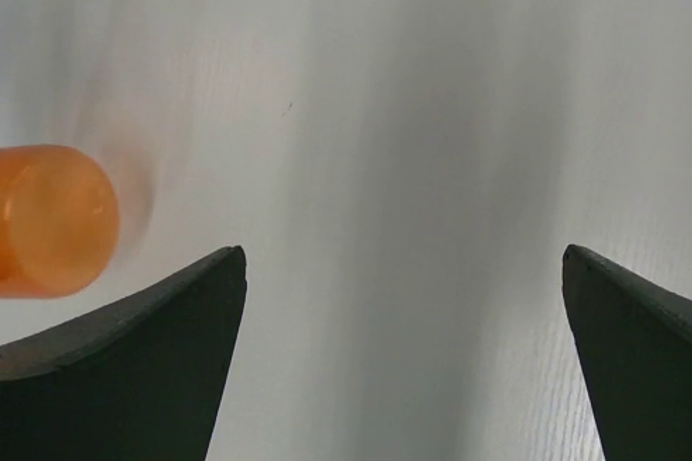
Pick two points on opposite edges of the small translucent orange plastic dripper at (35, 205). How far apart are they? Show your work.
True span: about 7.8 cm
Opposite edges: (35, 146), (35, 297)
Span in the image = 297 - 146 = 151 px
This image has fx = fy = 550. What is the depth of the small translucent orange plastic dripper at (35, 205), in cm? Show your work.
Depth = focal length * true span / span in the image = 550 * 7.8 / 151 = 28.4 cm
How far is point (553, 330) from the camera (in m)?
0.30
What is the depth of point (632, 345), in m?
0.10
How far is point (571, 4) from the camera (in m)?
0.32
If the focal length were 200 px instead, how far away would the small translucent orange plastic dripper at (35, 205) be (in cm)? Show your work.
Depth = focal length * true span / span in the image = 200 * 7.8 / 151 = 10.3 cm
